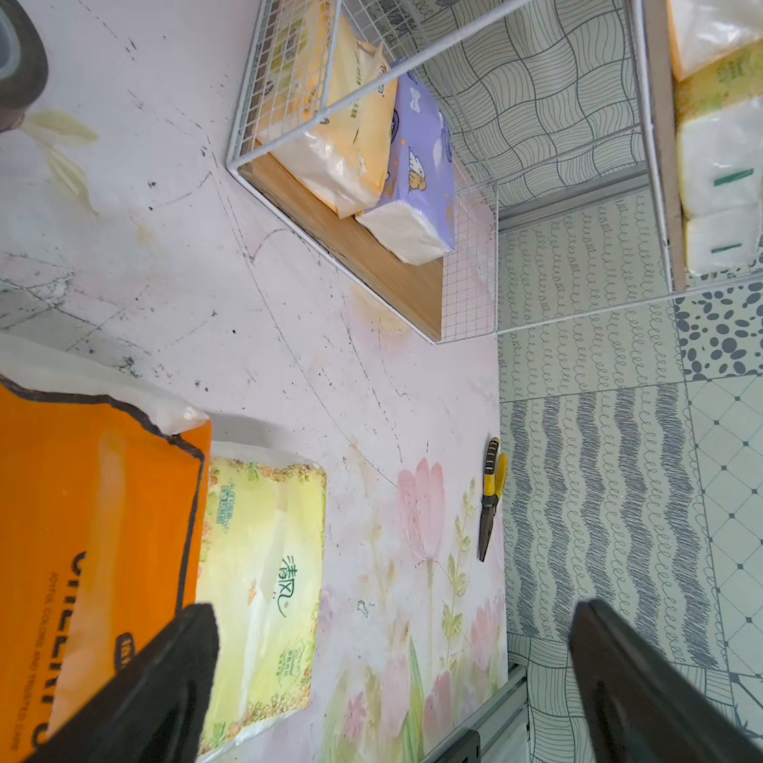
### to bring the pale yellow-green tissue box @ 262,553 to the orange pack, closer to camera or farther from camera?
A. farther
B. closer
B

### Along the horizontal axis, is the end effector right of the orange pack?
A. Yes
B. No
A

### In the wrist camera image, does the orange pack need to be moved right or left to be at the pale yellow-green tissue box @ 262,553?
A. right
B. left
A

